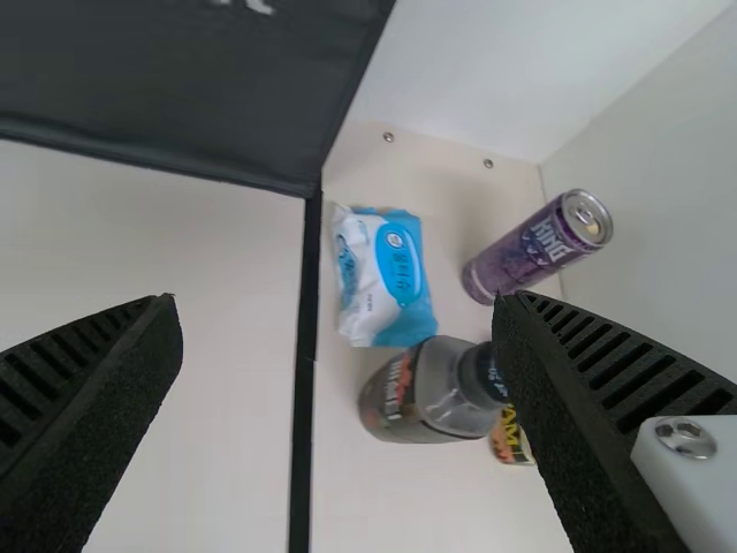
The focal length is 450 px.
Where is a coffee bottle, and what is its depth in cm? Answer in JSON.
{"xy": [419, 398], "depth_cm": 29.6}
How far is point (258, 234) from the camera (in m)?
0.43
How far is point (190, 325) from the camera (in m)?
0.37
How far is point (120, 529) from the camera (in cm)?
30.4
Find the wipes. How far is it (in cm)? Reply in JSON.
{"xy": [385, 282], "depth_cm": 39.0}
